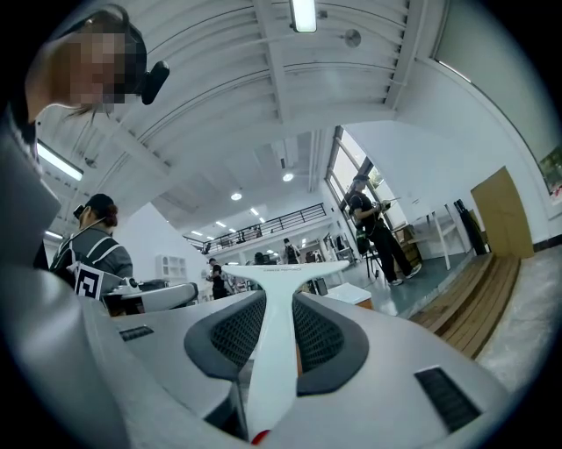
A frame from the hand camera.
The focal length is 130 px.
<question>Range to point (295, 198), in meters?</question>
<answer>7.697 m</answer>
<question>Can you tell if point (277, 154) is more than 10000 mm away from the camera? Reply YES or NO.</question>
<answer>NO</answer>
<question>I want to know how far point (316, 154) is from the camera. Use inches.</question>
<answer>203.5 in</answer>
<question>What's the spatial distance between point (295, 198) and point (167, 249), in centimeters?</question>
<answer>659.3 cm</answer>
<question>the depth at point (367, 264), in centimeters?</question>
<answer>247.4 cm</answer>
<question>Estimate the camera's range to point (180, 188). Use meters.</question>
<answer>5.544 m</answer>
